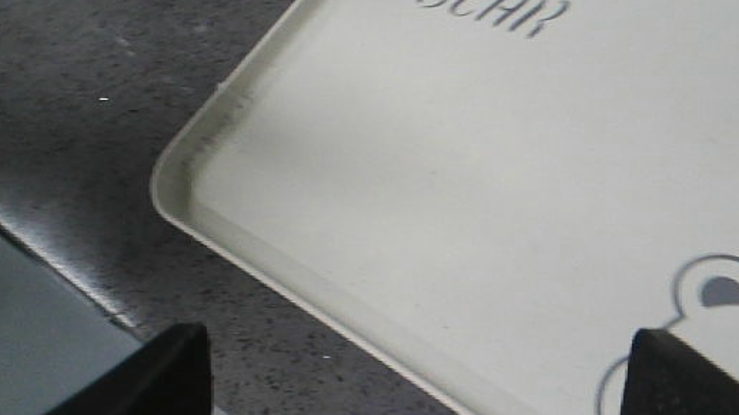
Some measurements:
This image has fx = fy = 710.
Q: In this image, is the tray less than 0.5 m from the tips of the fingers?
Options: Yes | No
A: Yes
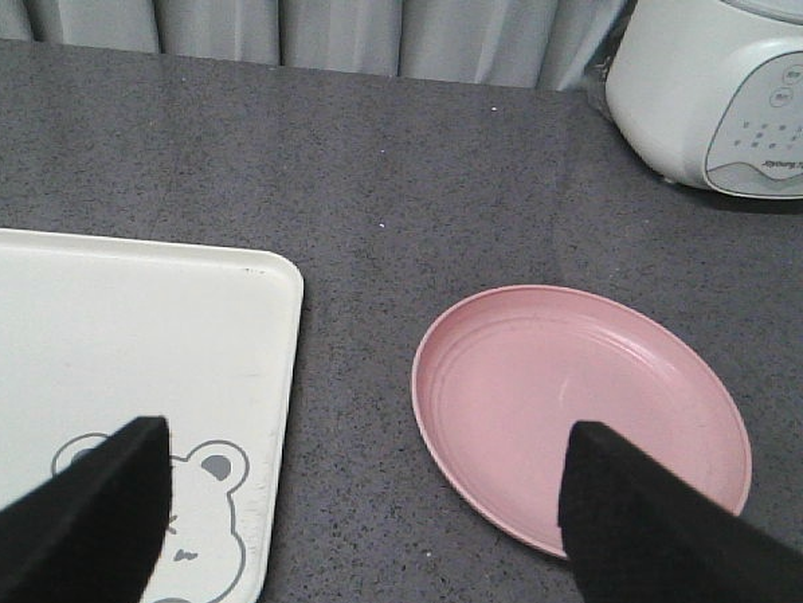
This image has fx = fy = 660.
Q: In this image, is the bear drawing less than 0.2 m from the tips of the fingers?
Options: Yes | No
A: No
